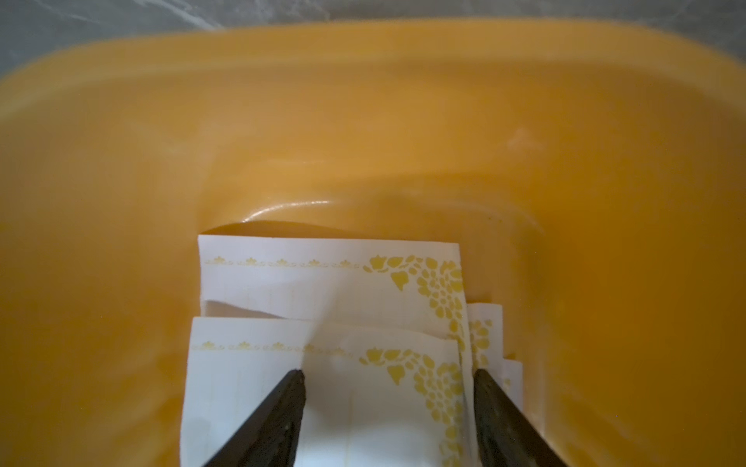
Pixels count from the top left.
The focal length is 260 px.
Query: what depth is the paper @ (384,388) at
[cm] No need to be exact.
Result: I'd say 9cm.
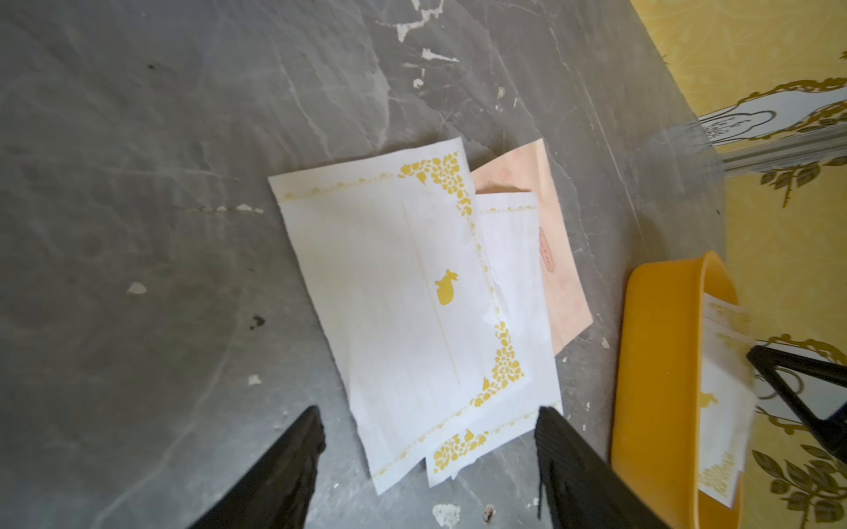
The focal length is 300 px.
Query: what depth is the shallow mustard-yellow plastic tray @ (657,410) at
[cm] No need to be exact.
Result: I'd say 24cm.
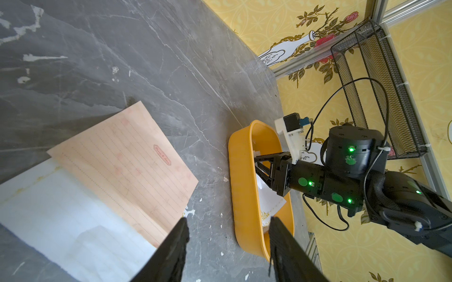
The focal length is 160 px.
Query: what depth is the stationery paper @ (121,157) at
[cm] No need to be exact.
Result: I'd say 17cm.
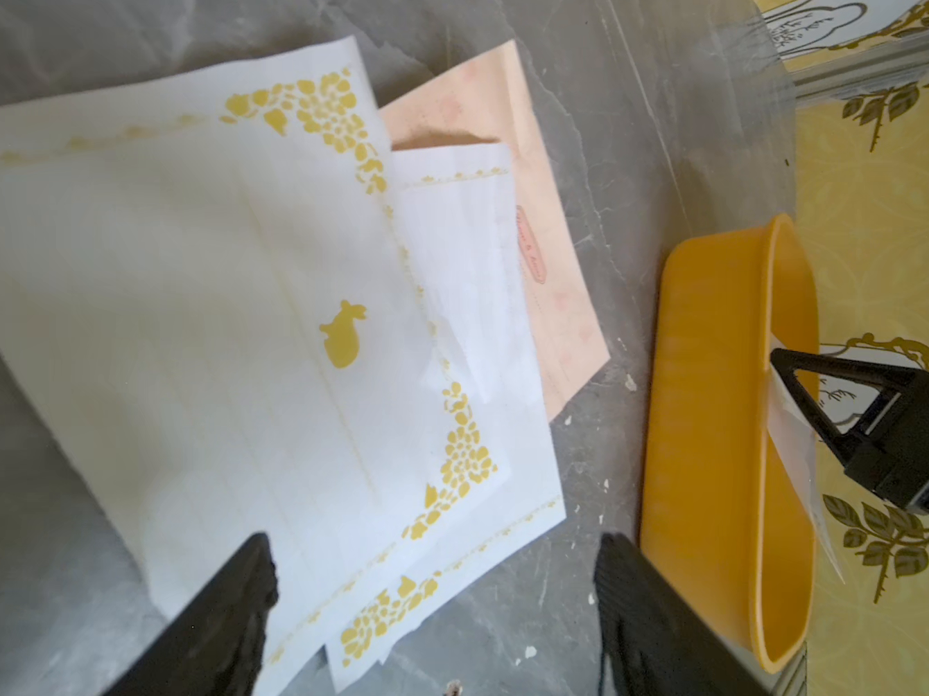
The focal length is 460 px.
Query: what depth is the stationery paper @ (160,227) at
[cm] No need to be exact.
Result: I'd say 11cm.
